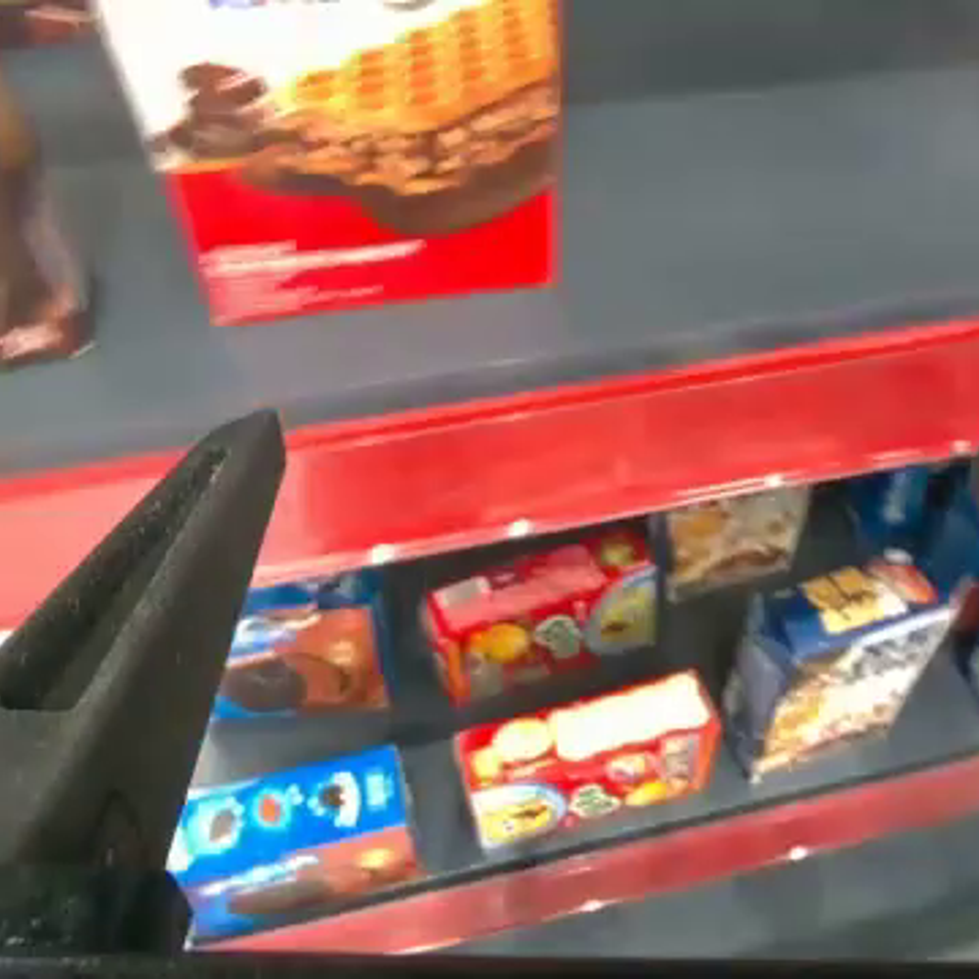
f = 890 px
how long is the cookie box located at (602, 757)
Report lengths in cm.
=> 15
